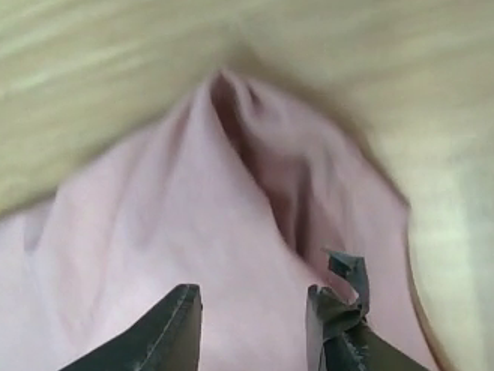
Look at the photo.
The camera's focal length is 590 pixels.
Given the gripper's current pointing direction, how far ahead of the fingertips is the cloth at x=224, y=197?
I'd say 3.4in.
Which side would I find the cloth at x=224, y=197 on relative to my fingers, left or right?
Left for the cloth at x=224, y=197.
